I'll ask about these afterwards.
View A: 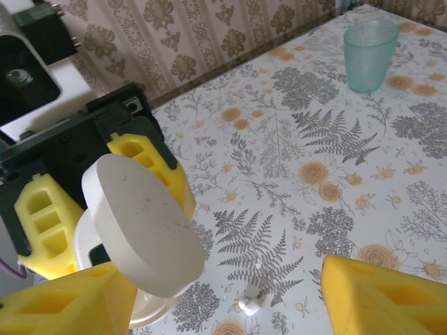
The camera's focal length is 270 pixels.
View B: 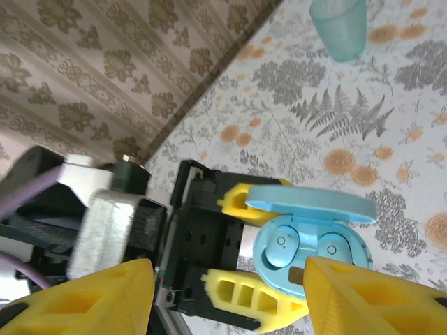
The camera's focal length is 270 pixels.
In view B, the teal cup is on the right.
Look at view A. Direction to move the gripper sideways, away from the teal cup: left.
